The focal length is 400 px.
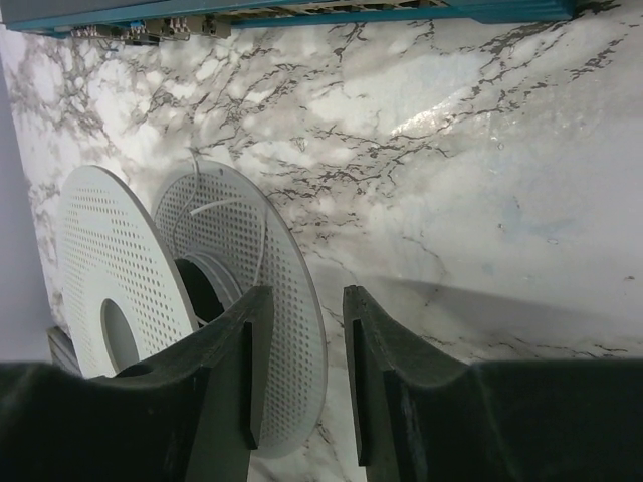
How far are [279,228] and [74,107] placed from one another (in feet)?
1.04

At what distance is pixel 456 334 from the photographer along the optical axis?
147mm

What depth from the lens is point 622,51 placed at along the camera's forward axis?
100mm

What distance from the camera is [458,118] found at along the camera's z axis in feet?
0.43

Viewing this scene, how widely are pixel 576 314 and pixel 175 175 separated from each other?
245 mm

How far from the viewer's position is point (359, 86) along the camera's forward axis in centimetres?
15.7

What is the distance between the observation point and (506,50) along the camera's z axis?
118 millimetres

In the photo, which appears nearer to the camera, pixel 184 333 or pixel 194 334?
pixel 194 334

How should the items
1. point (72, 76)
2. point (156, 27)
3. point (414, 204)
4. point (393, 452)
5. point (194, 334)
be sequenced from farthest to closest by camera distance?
point (72, 76), point (156, 27), point (414, 204), point (194, 334), point (393, 452)

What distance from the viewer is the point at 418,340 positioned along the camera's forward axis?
3.56 inches

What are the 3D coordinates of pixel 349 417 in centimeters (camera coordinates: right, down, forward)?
(1.2, 8.7, 19.7)

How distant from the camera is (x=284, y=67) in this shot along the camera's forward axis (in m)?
0.18

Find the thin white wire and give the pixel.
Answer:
(201, 210)

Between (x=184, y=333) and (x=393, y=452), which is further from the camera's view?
(x=184, y=333)

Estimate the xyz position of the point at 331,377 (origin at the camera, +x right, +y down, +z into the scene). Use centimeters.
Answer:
(0.3, 6.8, 20.1)

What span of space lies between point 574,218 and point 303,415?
0.17 m

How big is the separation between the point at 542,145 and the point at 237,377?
0.351 ft

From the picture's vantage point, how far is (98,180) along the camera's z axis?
18.7 cm
